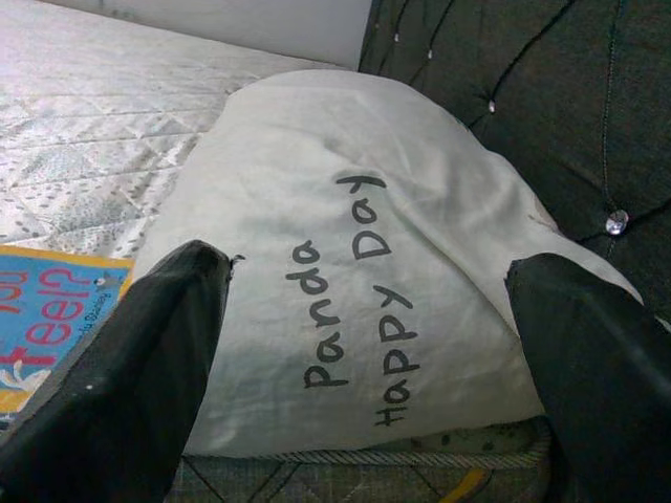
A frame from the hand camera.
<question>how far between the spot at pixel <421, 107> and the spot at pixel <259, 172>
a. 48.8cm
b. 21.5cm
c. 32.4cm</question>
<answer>b</answer>
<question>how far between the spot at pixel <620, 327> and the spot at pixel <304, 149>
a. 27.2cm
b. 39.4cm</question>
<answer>a</answer>
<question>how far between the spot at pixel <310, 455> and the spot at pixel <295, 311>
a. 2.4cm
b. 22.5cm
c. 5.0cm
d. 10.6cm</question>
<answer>d</answer>
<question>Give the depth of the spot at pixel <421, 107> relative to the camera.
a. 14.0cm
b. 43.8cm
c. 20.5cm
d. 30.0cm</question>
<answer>b</answer>
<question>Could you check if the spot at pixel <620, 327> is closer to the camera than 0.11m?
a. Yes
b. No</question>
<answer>a</answer>
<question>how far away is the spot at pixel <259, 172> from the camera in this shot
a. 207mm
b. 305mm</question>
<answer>b</answer>
